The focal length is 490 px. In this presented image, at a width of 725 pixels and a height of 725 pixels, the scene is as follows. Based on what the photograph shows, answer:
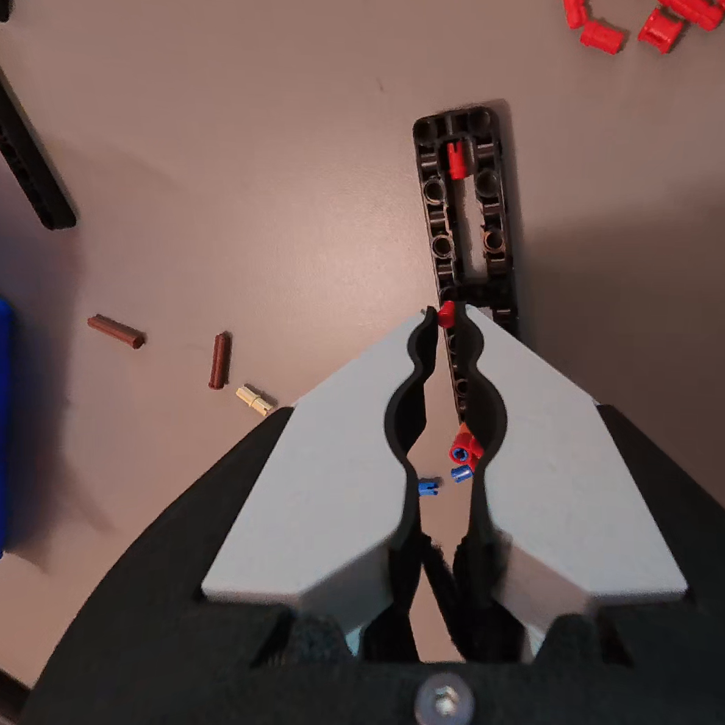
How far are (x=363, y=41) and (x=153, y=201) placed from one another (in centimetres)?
9.6

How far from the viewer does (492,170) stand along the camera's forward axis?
0.441 ft

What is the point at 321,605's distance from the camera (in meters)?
0.066

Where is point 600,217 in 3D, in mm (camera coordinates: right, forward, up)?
(70, 132, 43)

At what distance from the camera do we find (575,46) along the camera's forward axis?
0.120m

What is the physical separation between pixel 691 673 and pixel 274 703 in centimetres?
4.5

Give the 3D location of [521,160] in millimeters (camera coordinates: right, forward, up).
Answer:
(47, 136, 59)

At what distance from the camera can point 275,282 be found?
0.613 ft

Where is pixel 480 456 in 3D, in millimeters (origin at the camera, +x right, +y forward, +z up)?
(43, 167, -33)

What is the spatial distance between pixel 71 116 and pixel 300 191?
88mm

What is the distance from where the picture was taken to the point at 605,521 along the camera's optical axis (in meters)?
0.067

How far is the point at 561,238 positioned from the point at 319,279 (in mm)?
84

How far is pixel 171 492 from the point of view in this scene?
26.1cm

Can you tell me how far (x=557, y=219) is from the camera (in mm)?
138

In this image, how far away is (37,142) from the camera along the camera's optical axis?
204 millimetres

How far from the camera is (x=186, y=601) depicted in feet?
0.221
